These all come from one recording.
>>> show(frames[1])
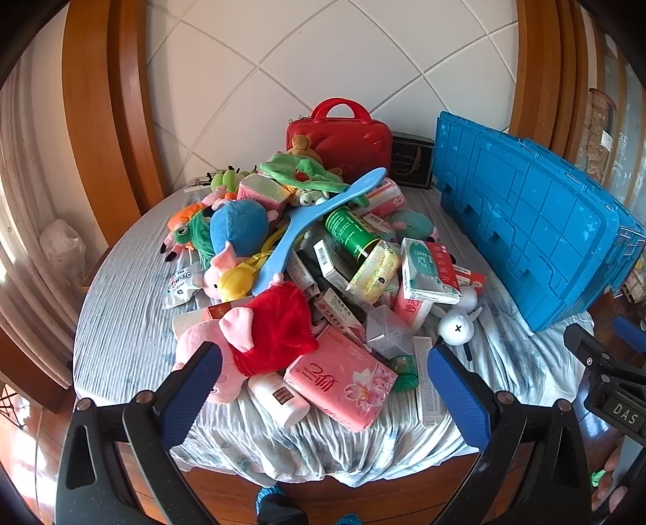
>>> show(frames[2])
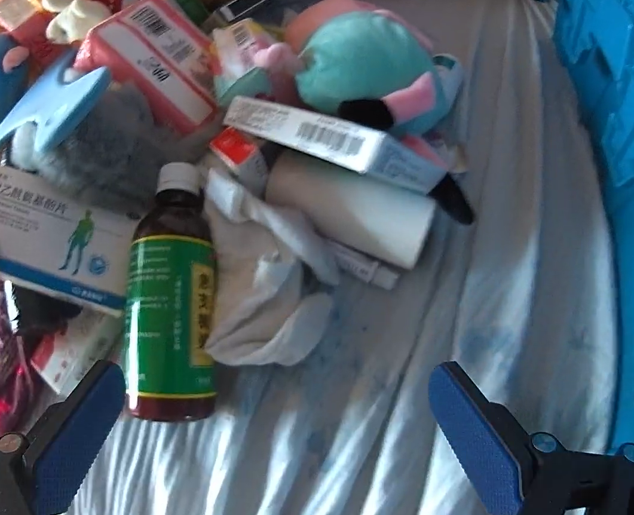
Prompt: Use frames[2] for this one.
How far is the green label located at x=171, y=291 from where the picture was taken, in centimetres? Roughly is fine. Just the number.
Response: 18

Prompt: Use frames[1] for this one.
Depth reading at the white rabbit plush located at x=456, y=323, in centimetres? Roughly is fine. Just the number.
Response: 31

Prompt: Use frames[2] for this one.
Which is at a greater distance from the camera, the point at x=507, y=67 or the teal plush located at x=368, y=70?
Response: point at x=507, y=67

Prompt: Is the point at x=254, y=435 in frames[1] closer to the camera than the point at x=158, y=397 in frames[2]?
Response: No

